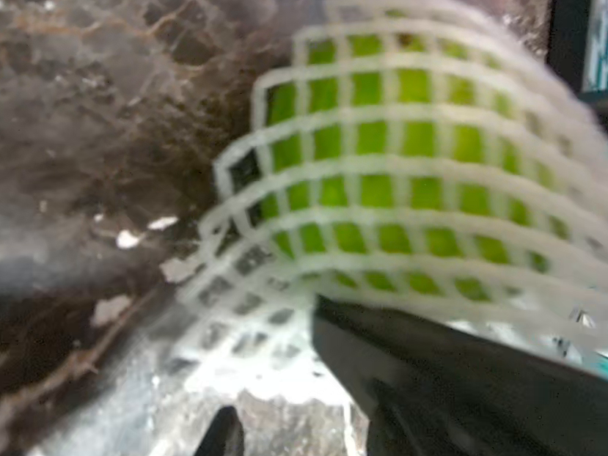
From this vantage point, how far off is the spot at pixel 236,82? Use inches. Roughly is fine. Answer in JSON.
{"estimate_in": 5}
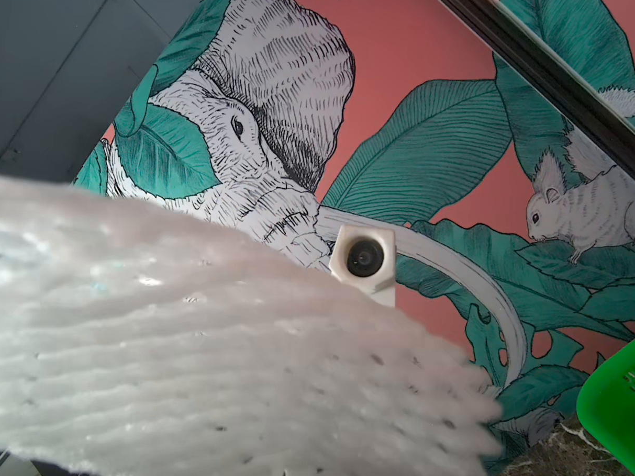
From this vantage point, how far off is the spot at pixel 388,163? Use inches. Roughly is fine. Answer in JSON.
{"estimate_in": 25}
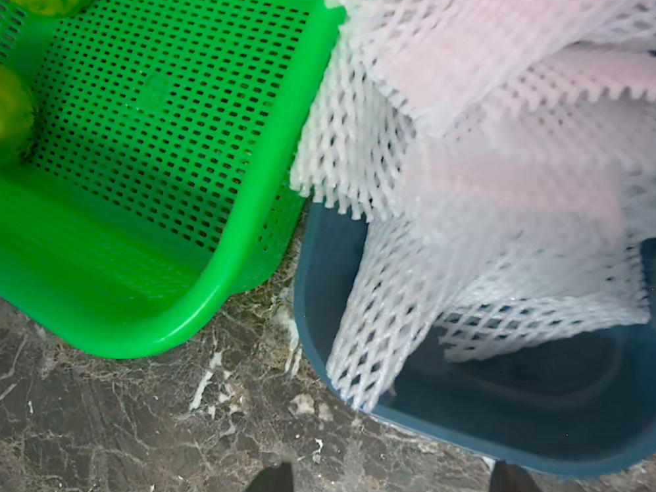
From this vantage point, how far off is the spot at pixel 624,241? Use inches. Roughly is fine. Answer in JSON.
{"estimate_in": 6}
